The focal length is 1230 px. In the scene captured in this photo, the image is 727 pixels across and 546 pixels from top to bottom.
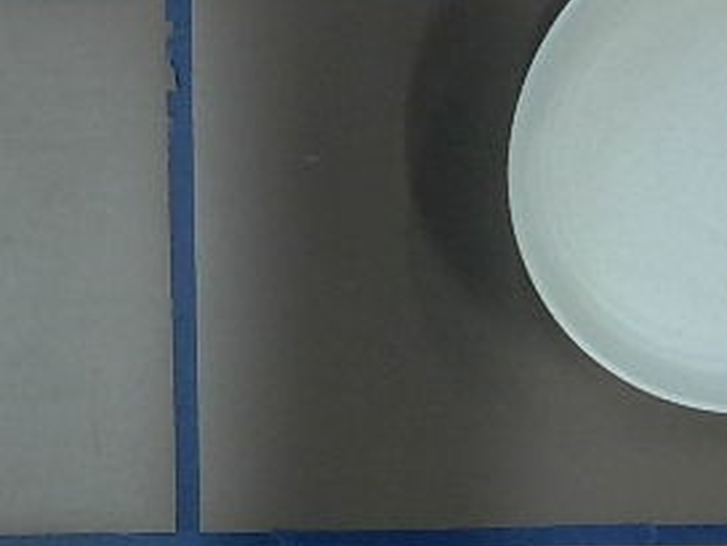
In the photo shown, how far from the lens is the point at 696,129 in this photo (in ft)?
1.615

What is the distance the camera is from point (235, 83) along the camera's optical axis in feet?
1.558

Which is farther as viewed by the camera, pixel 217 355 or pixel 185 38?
pixel 217 355

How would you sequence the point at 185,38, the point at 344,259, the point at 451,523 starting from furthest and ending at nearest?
the point at 451,523 > the point at 344,259 > the point at 185,38

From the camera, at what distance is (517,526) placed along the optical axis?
54.2 cm

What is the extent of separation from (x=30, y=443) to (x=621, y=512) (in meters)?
0.253

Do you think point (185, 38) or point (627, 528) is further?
point (627, 528)

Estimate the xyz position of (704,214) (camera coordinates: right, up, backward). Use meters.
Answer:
(0.133, 0.023, -0.503)

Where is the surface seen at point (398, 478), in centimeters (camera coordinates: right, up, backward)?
(1.4, -8.7, -53.0)

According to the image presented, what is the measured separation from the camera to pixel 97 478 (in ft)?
1.694

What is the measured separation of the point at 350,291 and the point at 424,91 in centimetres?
8.6

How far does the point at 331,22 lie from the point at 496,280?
12.5cm

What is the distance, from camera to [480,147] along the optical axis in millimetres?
492

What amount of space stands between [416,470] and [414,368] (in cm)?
4.5

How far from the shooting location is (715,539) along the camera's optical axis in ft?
1.812

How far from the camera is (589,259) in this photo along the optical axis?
50.0cm

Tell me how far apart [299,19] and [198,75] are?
45 millimetres

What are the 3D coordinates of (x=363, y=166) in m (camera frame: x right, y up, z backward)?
(0.000, 0.042, -0.490)

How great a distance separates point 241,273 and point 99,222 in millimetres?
60

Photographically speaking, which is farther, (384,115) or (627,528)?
(627,528)

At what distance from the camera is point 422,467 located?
0.529 metres

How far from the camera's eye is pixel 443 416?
0.524 meters

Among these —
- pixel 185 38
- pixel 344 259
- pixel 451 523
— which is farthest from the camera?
pixel 451 523
